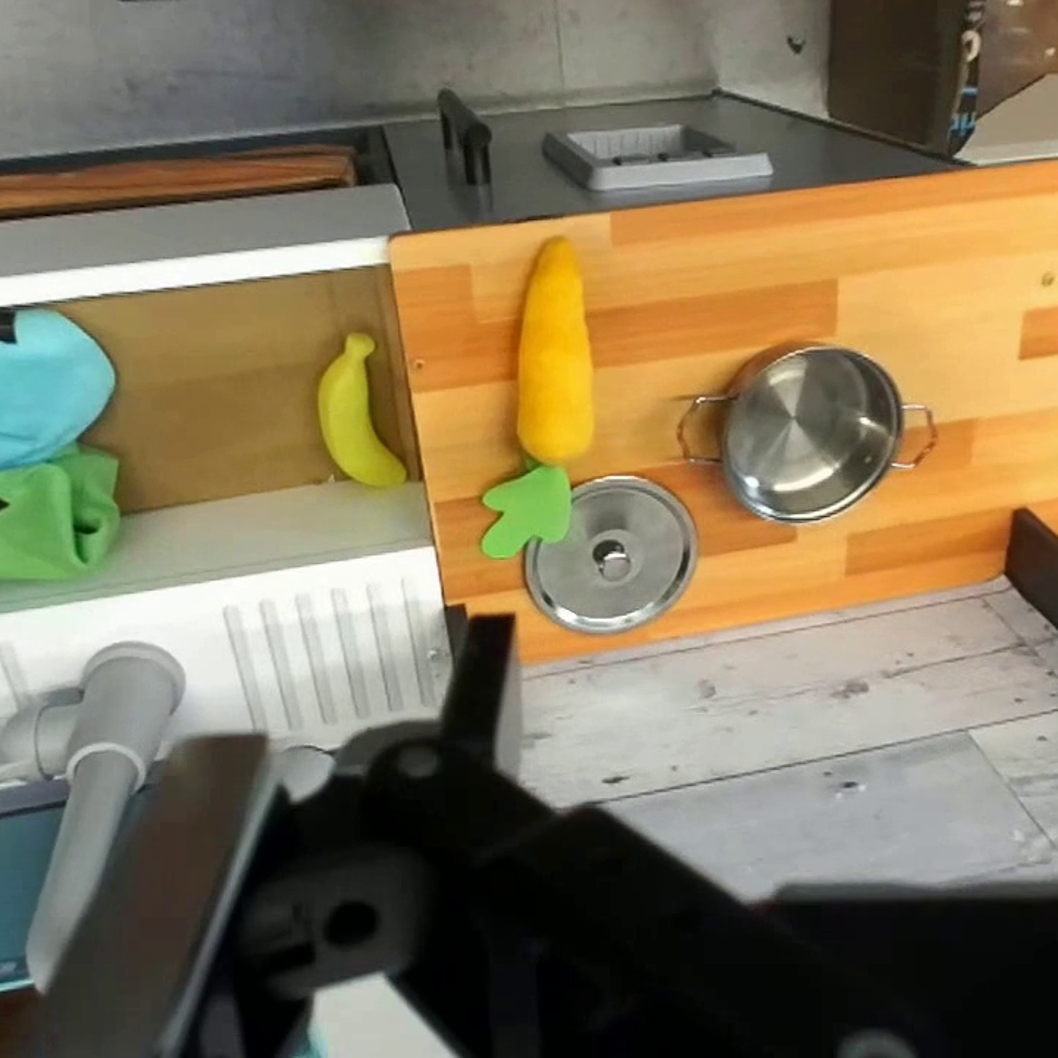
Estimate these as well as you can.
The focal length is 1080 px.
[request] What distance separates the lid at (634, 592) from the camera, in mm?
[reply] 601 mm
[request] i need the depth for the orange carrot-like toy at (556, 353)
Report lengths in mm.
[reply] 513 mm
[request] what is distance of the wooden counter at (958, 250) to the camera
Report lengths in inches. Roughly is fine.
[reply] 22 in
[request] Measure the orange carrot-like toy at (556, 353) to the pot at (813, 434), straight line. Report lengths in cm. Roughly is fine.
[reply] 15 cm
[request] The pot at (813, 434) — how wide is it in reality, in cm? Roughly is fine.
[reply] 10 cm
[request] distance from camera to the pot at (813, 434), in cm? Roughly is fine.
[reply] 57 cm
